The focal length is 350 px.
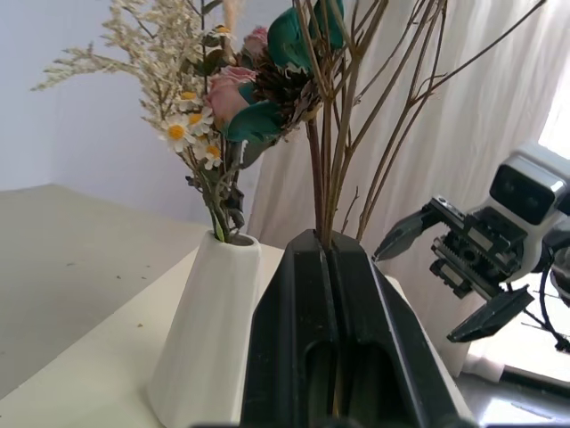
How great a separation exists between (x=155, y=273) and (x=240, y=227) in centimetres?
28.0

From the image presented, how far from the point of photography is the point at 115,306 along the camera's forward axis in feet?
1.25

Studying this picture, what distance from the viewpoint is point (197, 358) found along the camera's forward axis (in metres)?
0.25

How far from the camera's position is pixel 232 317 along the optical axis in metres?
0.25

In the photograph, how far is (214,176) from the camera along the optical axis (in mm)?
224

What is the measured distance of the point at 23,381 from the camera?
10.12 inches

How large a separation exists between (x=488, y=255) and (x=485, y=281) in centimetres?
1.9

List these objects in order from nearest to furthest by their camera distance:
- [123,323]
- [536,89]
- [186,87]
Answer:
[186,87] < [123,323] < [536,89]

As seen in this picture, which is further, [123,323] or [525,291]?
[123,323]

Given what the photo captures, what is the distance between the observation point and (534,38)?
124.9cm

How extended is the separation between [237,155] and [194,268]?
0.09 metres

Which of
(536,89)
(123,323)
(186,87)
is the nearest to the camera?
(186,87)

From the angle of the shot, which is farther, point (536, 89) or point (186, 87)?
point (536, 89)

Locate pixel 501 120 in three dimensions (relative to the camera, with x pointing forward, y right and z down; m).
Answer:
(1.309, 0.818, -0.358)

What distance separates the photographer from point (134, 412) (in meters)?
0.25

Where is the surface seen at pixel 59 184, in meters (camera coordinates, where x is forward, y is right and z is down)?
(0.788, -0.513, -0.071)

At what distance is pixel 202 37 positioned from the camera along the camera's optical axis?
194 mm

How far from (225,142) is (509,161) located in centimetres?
19.0

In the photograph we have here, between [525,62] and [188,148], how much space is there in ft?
4.92

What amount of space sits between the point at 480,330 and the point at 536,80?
4.760 ft

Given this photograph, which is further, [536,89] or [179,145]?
[536,89]

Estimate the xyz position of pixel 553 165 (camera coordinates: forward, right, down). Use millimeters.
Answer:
(229, 177, -33)

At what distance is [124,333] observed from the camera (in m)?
0.34
